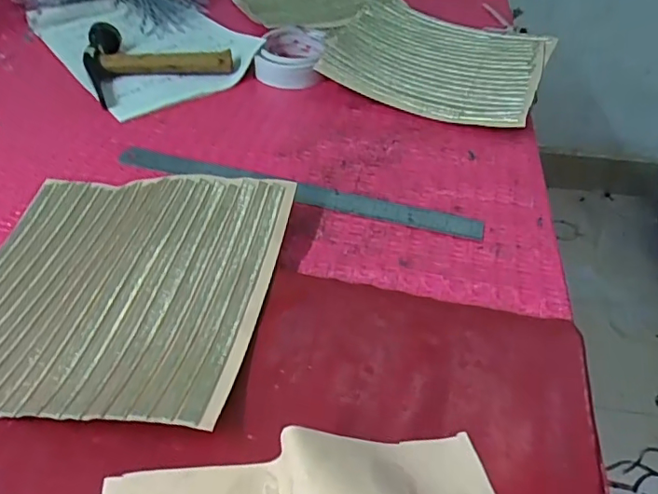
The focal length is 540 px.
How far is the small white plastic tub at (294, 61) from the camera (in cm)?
60.2
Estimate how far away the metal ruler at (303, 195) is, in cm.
45.2
